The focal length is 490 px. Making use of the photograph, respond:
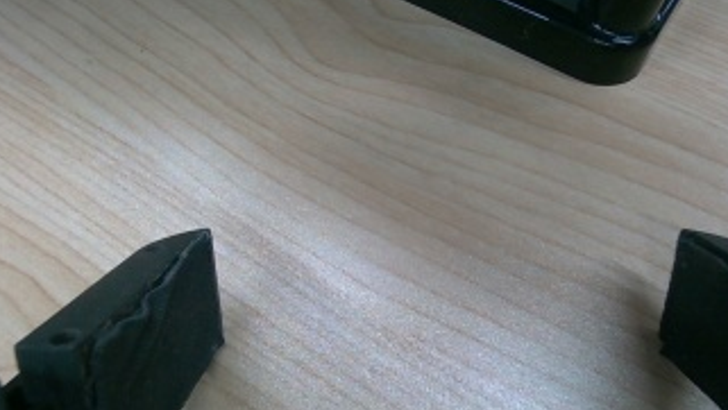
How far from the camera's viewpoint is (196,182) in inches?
4.61

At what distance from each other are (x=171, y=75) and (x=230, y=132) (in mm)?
27

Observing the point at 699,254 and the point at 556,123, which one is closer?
the point at 699,254

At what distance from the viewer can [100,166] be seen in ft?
0.397

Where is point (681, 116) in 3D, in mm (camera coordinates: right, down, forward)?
(79, -22, 118)

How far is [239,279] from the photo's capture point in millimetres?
104

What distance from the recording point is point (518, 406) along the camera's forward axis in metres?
0.088

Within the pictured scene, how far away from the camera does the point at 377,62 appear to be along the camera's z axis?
0.435 ft

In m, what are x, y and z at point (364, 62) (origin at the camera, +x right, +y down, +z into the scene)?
(0.000, -0.038, 0.133)

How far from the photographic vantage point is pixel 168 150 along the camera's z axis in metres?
0.122

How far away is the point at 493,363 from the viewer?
0.092m

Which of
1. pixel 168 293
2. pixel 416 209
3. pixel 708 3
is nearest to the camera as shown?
pixel 168 293

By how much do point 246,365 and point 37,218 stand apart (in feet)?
0.200

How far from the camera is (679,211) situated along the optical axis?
105 mm

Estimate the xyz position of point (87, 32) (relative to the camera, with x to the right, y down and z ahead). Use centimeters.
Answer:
(-7.7, -4.8, 14.5)

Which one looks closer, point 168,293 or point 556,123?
point 168,293

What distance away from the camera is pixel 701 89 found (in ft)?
0.399

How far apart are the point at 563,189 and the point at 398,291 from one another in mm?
45

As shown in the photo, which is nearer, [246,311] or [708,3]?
[246,311]

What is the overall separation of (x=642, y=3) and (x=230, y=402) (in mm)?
122

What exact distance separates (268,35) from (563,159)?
86 mm

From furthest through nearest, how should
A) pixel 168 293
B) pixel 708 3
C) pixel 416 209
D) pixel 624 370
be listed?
pixel 708 3
pixel 416 209
pixel 624 370
pixel 168 293

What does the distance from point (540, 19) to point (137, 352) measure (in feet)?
0.373
